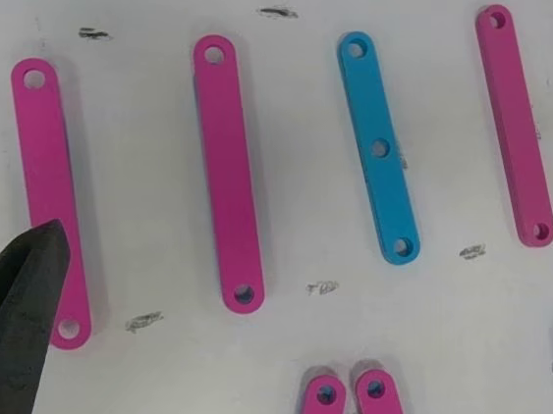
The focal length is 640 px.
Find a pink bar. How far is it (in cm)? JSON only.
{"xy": [219, 102], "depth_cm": 29.7}
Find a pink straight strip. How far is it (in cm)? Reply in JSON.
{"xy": [494, 24], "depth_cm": 33.8}
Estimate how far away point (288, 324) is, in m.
0.314
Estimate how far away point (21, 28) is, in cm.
29.3
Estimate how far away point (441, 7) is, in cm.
33.2
